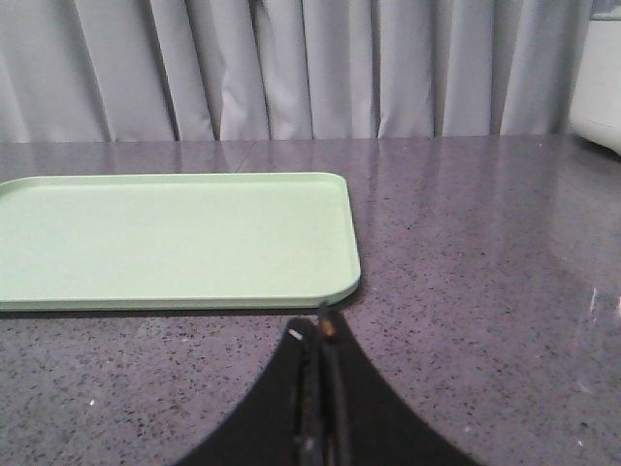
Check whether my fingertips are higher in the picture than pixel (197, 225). No.
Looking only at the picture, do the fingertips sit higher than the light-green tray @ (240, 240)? No.
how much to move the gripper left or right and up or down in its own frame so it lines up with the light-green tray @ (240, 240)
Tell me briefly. Go 61 mm left and 84 mm down.
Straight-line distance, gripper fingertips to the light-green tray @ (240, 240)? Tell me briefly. Looks like 289 mm.
